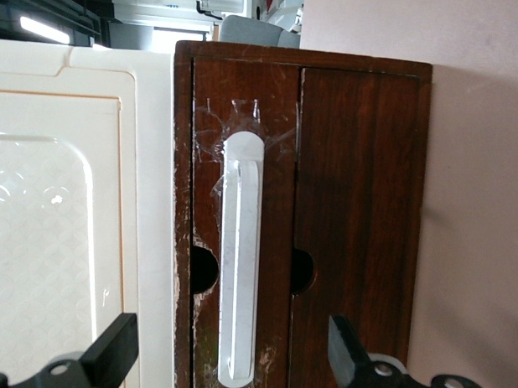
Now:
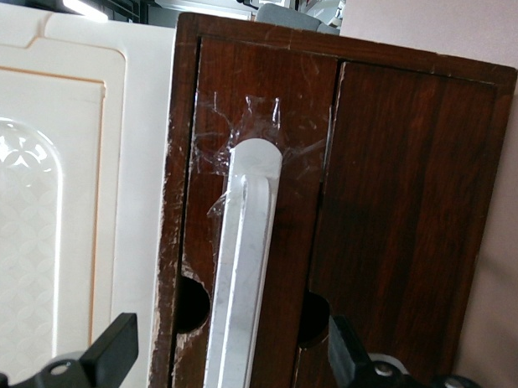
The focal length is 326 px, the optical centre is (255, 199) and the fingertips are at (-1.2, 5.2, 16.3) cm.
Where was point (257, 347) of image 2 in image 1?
[259, 297]
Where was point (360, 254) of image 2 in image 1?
[332, 214]
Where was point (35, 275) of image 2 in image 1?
[73, 258]
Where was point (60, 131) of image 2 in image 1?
[86, 139]
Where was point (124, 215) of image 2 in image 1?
[143, 202]
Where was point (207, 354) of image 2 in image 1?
[219, 307]
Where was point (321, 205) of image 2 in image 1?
[297, 179]
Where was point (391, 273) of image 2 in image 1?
[357, 227]
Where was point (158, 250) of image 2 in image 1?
[173, 226]
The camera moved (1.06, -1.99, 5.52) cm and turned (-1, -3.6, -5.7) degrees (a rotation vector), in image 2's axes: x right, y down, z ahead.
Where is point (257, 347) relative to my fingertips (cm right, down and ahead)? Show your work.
In image 1: (259, 297)
Lens distortion: small
Without the rotation = (259, 297) rotated by (1, 3.6, 5.7) degrees = (270, 292)
Disparity in y = 292 − 347 = -55 px
Pixels from centre = 292 − 199 = 93 px
Depth = (focal length × move down − pixels from centre × move ahead) / disparity = (326 × (-1.99) − 93 × 5.52) / (-55) = (-648.74 − 513.36) / (-55) = -1162.1 / (-55) = 21.1 cm
Right of the camera = (x − centre x) × depth / focal length = (257 − 255) × 21.1 / 326 = 0.1 cm
Down from the camera = (y − centre y) × depth / focal length = (347 − 199) × 21.1 / 326 = 9.6 cm
Offset = (right, down, depth) − fingertips = (0.1, 9.6, 21.1) − (-1.2, 5.2, 16.3) = (1.3, 4.4, 4.8) cm
If I closed now, would that point be between the fingertips? no
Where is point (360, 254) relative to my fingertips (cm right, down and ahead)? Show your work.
In image 1: (332, 214)
Lens distortion: small
Without the rotation = (332, 214) rotated by (1, 3.6, 5.7) degrees = (352, 217)
Disparity in y = 217 − 254 = -37 px
Pixels from centre = 217 − 199 = 18 px
Depth = (focal length × move down − pixels from centre × move ahead) / disparity = (326 × (-1.99) − 18 × 5.52) / (-37) = (-648.74 − 99.36) / (-37) = -748.1 / (-37) = 20.2 cm
Right of the camera = (x − centre x) × depth / focal length = (360 − 255) × 20.2 / 326 = 6.5 cm
Down from the camera = (y − centre y) × depth / focal length = (254 − 199) × 20.2 / 326 = 3.4 cm
Offset = (right, down, depth) − fingertips = (6.5, 3.4, 20.2) − (-1.2, 5.2, 16.3) = (7.7, -1.8, 3.9) cm
If I closed now, would that point be between the fingertips? no
